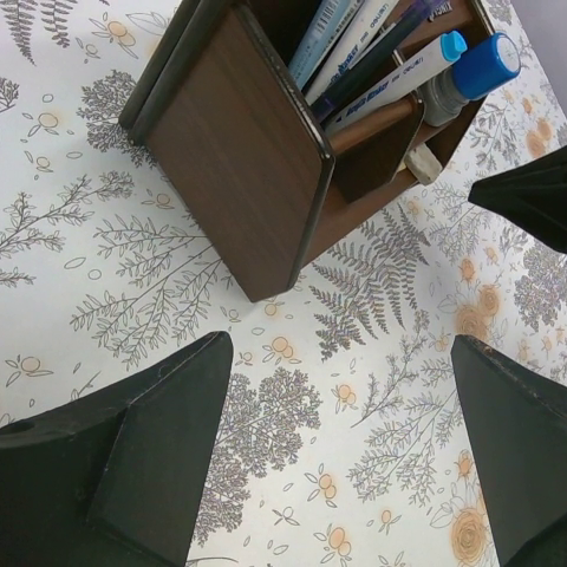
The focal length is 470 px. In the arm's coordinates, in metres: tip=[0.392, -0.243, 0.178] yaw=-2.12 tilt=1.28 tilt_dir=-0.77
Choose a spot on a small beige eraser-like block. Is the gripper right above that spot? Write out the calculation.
Small beige eraser-like block: at (427, 168)
Going straight down, the gripper lands at: (188, 388)
Gap right in the image ≈ 0.137 m
Gap up in the image ≈ 0.166 m
Image right, in the arm's axes = (cos(yaw), sin(yaw)) = (cos(-2.12), sin(-2.12)) = (-0.522, -0.853)
Image up, in the arm's axes = (-sin(yaw), cos(yaw)) = (0.853, -0.522)
Move = gap right × image right + gap up × image up = 0.137 × (-0.522, -0.853) + 0.166 × (0.853, -0.522) = (0.070, -0.204) m
New position = tip + move = (0.392, -0.243) + (0.070, -0.204) = (0.462, -0.447) m
Distance to move = √(0.070² + (-0.204)²) = 0.216 m
Lined up (within 0.02 m)? 0.216 ≥ 0.02, so no
